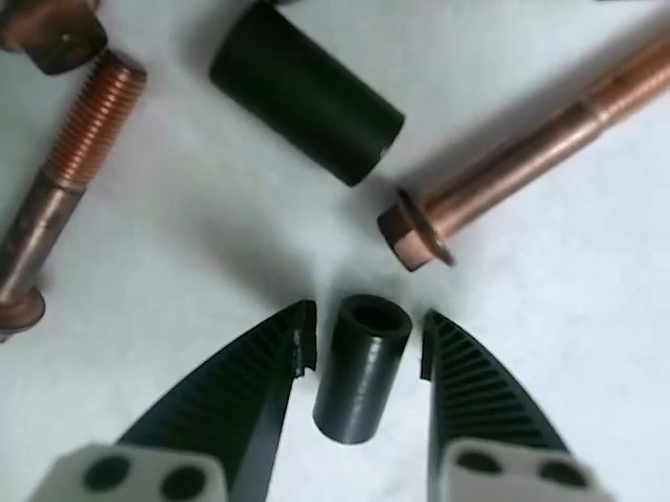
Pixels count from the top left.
Can you tell how far the table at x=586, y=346 is from the camera in centimetres? Answer: 12.5
Planning a pinch grasp on the black sleeve: how wide is it in centimetres? Answer: 1.8
Work out how far the black sleeve at x=361, y=370 is from the table. Answer in centimetres. Answer: 6.0
